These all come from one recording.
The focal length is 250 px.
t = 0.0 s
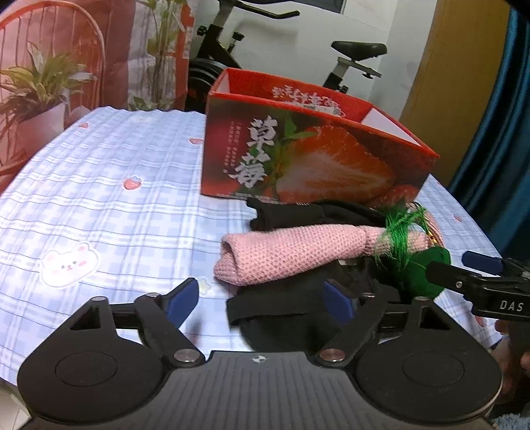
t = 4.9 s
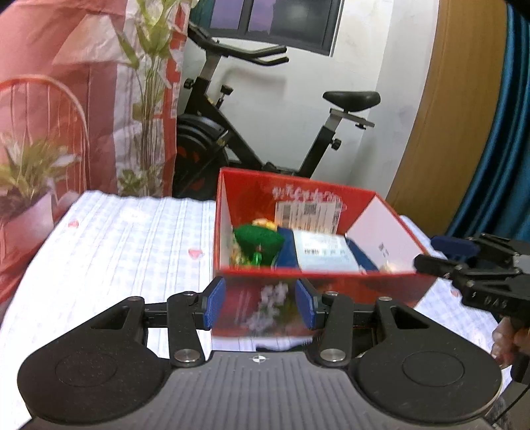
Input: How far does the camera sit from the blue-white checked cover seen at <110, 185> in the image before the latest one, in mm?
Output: 280
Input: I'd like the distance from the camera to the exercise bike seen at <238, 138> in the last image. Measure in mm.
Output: 1053
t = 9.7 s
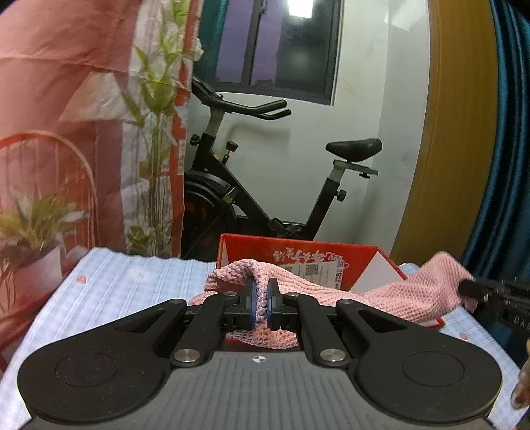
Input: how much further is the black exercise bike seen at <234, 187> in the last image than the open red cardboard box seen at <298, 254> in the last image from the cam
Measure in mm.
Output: 677
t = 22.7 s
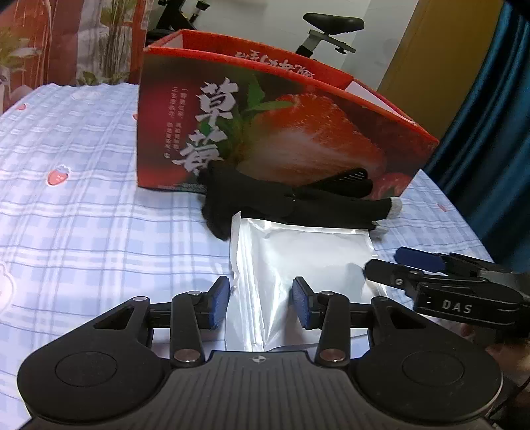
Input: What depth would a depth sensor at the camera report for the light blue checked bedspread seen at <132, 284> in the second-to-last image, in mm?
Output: 444
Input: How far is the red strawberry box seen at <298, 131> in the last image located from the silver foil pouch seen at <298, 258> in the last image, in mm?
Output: 104
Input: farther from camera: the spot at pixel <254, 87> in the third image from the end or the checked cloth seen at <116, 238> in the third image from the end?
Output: spot at pixel <254, 87> in the third image from the end
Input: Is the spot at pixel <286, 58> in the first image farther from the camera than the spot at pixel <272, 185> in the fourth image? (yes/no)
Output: Yes.
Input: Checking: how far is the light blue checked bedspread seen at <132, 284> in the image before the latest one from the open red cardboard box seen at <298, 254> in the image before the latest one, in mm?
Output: 334
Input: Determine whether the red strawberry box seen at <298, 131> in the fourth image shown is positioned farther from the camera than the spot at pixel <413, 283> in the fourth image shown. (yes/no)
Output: Yes.
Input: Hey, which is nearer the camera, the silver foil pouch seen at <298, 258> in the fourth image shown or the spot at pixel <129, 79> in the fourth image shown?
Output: silver foil pouch seen at <298, 258> in the fourth image shown
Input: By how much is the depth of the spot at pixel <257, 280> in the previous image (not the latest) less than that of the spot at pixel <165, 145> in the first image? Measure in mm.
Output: 238
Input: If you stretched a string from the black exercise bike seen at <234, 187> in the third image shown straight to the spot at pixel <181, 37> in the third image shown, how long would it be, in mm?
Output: 692
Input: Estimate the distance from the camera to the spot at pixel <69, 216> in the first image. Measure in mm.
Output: 226
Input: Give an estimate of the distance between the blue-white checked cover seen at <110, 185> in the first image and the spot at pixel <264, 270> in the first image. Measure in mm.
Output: 236
